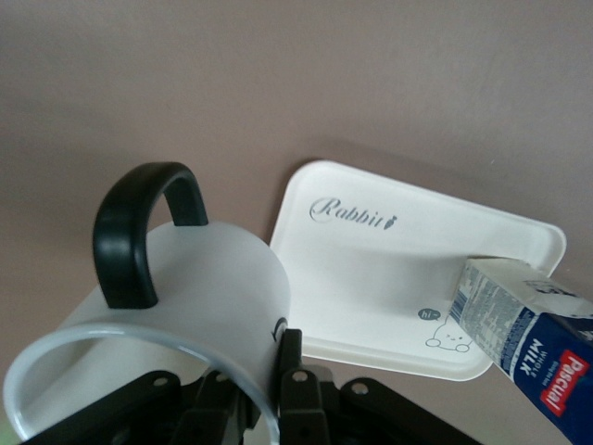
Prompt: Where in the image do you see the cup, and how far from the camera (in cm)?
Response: 168,307, 11.1 cm

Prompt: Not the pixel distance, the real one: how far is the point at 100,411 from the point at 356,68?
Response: 29.2 cm

